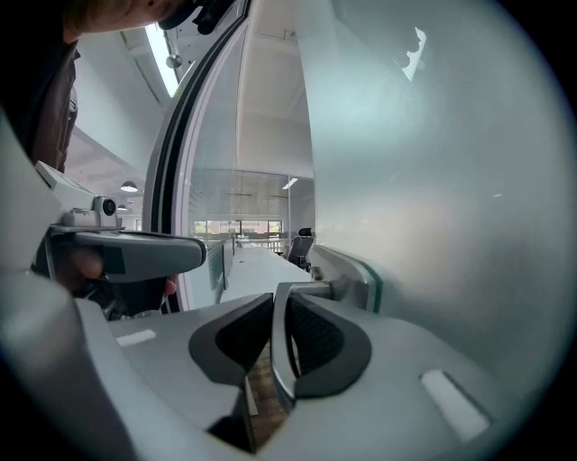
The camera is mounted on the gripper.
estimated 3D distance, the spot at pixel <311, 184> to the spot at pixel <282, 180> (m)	0.76
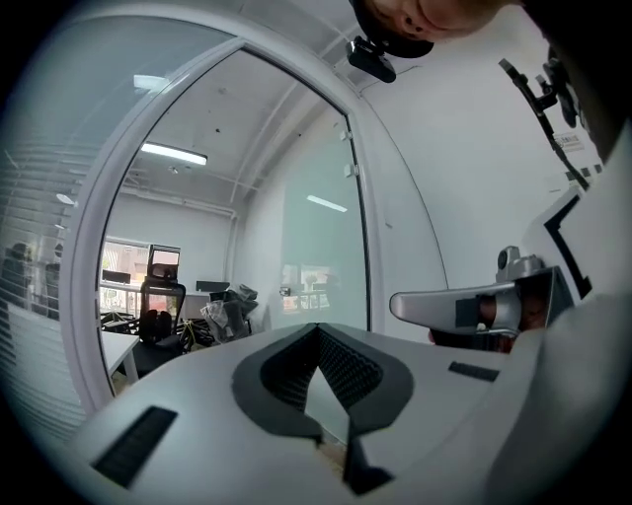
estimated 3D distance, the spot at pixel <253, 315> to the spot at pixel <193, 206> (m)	2.93
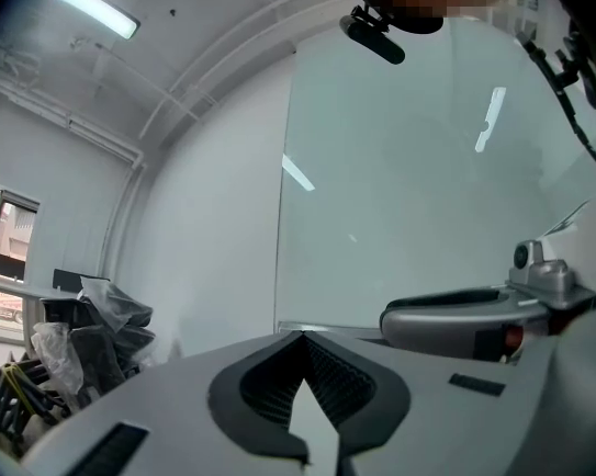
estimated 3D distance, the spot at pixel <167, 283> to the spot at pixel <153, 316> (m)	0.39
